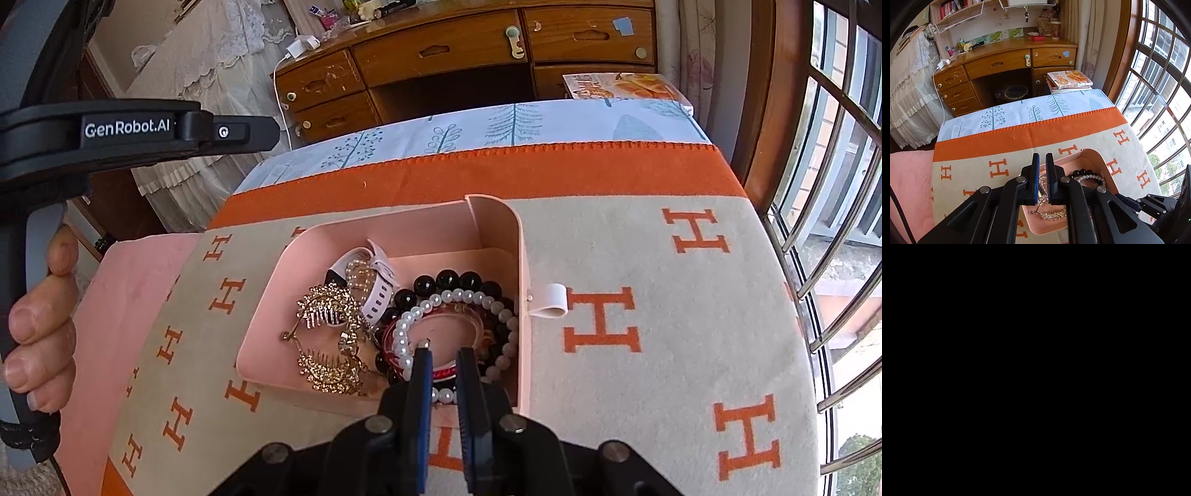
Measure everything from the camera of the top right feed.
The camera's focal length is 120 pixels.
distance from camera to the gold hair combs at [1054, 214] (cm)?
17.3 centimeters
depth check: point [963, 126] vs the pink jewelry tray at [1094, 153], which is farther
point [963, 126]
In this picture, how far from the camera is point [988, 135] (cm)?
30.6 centimeters
